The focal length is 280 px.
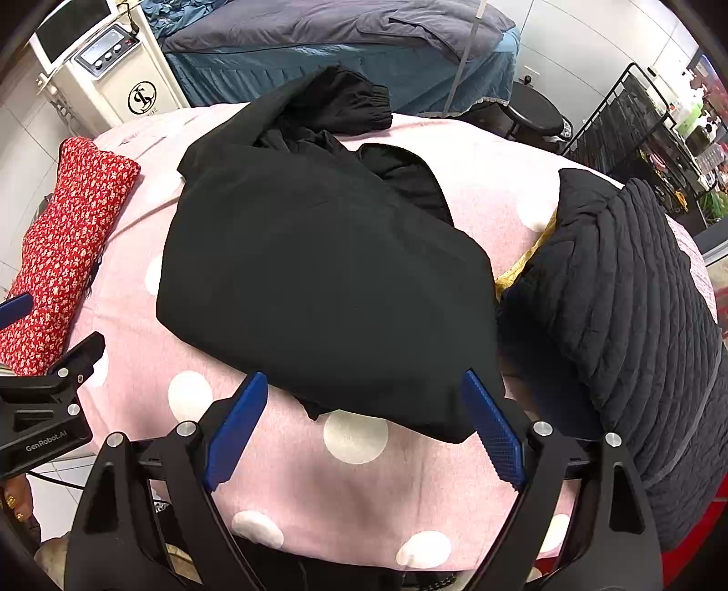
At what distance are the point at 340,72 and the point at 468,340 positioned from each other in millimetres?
434

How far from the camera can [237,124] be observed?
0.29 meters

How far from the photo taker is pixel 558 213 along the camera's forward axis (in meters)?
0.23

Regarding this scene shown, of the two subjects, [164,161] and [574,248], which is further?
[164,161]

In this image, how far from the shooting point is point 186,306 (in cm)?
22.8

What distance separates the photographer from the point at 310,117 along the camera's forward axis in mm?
370

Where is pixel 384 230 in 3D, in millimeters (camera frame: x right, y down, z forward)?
(17, -51, 216)

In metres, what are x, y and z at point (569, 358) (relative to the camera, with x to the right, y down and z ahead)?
(0.180, 0.055, 0.191)

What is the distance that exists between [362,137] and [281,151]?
19.4 centimetres

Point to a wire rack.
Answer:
[637,118]

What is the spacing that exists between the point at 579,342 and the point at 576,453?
166 millimetres

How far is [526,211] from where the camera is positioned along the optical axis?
1.222 ft

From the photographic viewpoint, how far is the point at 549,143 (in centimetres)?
100.5

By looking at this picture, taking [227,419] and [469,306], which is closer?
[227,419]

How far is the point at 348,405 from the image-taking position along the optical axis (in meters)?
0.19

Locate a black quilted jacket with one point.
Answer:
[637, 309]

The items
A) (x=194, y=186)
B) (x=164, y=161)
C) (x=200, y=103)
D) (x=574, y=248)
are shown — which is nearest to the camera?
(x=574, y=248)

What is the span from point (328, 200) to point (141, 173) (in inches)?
18.45

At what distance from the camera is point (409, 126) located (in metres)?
0.41
